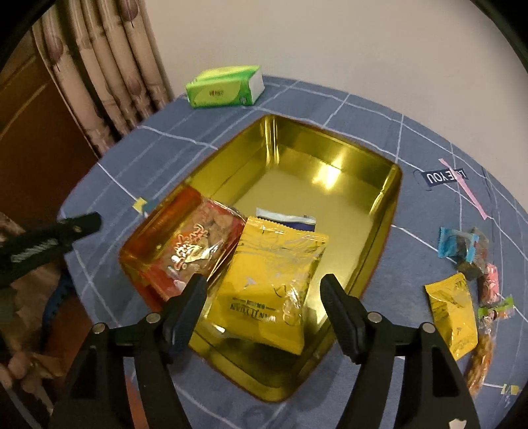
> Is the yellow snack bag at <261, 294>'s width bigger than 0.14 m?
Nope
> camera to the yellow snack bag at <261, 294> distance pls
5.3 in.
